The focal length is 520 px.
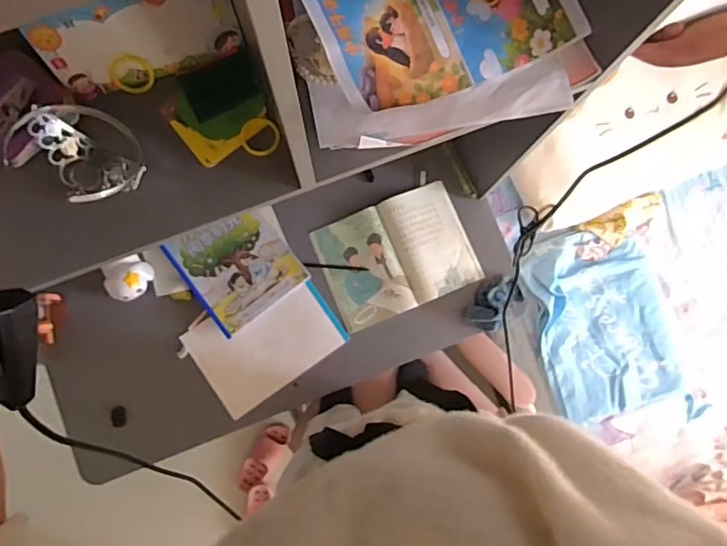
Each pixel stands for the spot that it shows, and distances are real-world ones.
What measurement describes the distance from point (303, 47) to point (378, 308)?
60.8 centimetres

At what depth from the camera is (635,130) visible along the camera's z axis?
1.34 meters

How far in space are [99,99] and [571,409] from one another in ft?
4.10

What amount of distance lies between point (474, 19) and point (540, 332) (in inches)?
36.80

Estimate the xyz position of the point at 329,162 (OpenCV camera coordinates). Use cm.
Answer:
(-3.8, -12.3, 57.8)

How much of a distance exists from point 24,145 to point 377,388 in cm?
96.6

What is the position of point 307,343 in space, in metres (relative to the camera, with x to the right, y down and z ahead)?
(-0.116, 0.148, 1.085)

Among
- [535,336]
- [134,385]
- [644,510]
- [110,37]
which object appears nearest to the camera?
[644,510]

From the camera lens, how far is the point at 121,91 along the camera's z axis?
1.939 feet

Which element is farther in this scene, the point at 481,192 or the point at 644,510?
the point at 481,192

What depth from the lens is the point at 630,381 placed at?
1.36m

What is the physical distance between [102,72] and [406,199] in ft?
2.22

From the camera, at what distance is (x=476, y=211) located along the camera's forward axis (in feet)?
3.72

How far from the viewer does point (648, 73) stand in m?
1.31

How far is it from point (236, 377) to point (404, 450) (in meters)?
0.79

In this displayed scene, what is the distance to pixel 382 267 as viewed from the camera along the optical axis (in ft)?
3.62

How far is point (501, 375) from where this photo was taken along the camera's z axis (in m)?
1.21

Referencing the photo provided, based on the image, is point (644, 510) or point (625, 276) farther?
point (625, 276)

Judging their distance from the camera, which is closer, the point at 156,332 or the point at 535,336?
the point at 156,332

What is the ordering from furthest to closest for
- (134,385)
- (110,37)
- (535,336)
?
1. (535,336)
2. (134,385)
3. (110,37)

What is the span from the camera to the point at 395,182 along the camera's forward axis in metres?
1.13

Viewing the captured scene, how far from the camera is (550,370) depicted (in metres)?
1.35

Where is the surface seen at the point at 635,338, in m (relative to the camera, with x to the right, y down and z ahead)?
(0.724, 0.174, 1.383)
